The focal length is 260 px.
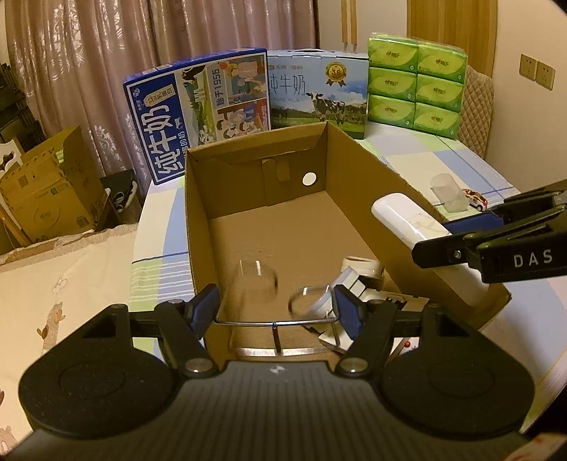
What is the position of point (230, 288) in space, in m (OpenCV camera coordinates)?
(-0.058, 0.079, 0.320)

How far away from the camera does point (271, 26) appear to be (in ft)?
3.715

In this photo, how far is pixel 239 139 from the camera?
0.344 m

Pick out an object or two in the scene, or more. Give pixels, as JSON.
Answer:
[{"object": "clear glass", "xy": [255, 280]}]

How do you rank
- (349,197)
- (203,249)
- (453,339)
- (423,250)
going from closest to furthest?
(453,339) < (423,250) < (203,249) < (349,197)

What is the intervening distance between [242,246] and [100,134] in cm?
150.4

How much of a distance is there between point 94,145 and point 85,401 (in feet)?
5.833

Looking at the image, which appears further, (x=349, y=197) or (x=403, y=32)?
(x=403, y=32)

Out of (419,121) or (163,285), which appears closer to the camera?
(163,285)

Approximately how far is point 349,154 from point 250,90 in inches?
10.70

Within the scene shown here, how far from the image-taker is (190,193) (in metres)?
0.287

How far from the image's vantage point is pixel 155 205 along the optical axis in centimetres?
46.2

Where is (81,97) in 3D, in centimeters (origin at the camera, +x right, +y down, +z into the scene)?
(-115.3, -74.8, 110.4)

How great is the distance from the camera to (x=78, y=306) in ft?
1.964

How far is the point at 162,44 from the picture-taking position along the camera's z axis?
1.028 m

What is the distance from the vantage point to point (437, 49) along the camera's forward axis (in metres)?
0.454

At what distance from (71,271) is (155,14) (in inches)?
49.21

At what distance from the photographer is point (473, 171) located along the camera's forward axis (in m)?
0.482
